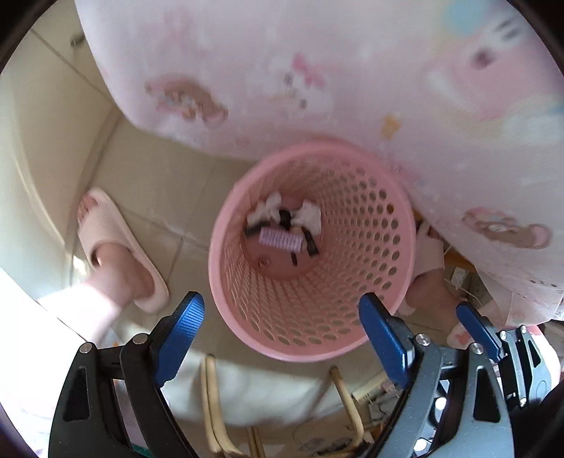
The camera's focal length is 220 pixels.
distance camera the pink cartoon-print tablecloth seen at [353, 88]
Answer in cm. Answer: around 8.7 cm
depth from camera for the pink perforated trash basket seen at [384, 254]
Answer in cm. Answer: around 28.4 cm
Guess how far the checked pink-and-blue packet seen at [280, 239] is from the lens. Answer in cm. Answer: around 37.6 cm
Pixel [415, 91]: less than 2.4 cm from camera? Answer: nope
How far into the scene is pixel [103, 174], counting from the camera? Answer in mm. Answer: around 319 mm
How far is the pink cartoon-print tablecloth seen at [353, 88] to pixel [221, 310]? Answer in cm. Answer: around 20.3 cm
